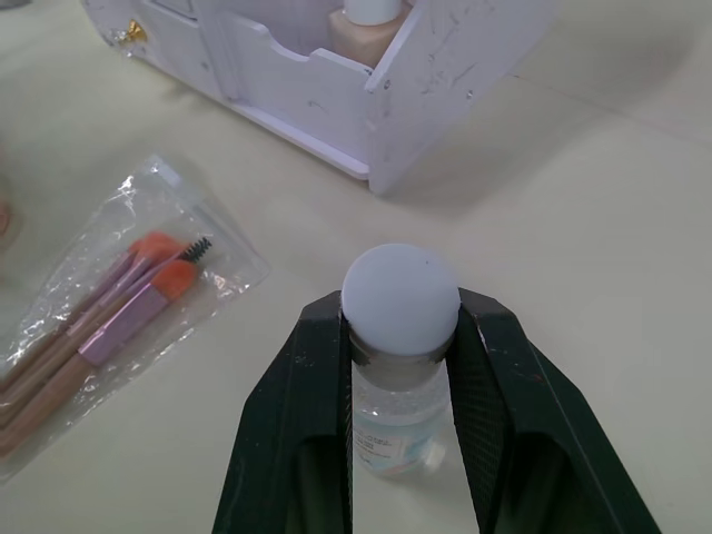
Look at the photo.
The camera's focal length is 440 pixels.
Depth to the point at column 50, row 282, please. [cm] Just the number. 21.8
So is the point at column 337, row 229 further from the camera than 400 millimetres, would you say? no
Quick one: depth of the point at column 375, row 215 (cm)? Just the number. 22.6
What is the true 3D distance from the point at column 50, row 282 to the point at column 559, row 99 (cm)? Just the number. 29.5
